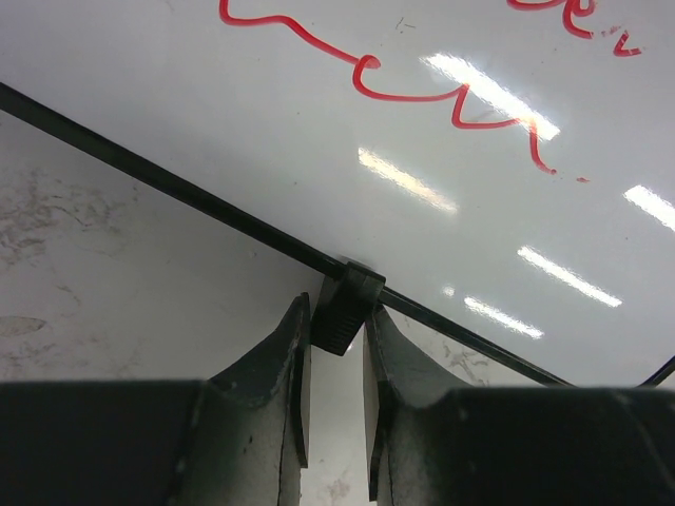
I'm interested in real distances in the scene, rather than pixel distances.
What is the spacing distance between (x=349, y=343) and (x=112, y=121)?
0.109 meters

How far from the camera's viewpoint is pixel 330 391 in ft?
0.516

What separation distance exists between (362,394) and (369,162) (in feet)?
0.296

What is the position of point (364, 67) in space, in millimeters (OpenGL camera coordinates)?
(7, 66, -144)

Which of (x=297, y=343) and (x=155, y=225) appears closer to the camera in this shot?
(x=297, y=343)

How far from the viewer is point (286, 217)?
0.155 metres

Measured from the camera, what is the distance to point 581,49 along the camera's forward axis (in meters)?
0.151

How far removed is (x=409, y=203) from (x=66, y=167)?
118 mm

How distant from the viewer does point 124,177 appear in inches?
5.25

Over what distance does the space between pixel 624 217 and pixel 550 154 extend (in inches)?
1.94

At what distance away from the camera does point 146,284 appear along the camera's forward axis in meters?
0.133

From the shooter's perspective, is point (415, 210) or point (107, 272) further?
point (415, 210)

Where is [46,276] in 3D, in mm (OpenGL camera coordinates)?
(-89, -7, -122)

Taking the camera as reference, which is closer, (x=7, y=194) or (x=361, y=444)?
(x=7, y=194)

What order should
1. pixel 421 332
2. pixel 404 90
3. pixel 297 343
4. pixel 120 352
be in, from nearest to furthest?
pixel 297 343 → pixel 120 352 → pixel 404 90 → pixel 421 332

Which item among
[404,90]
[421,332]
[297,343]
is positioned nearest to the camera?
[297,343]

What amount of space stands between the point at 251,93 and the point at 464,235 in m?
0.099

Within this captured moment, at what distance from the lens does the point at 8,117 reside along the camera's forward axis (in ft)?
0.398

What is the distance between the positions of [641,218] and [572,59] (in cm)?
7.9

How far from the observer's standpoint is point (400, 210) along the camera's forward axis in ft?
0.535

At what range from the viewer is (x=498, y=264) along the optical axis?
0.589 ft

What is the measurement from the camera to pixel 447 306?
0.181 m

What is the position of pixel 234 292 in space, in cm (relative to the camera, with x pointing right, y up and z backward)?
(-3.8, -1.3, -14.5)
